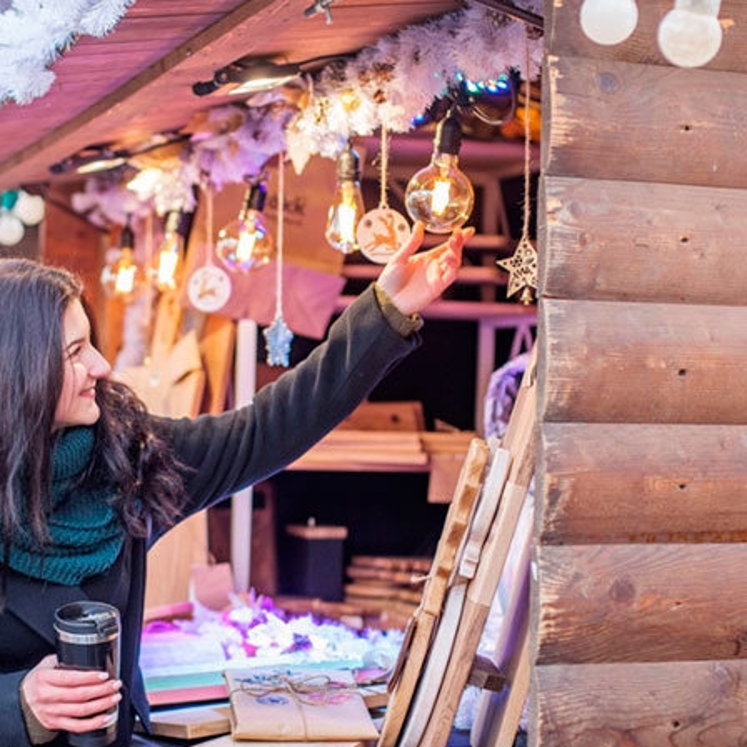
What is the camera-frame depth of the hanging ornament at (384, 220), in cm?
327.1
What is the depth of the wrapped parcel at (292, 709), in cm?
274.2
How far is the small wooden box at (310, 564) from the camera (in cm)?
521.9
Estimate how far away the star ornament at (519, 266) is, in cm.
270.5
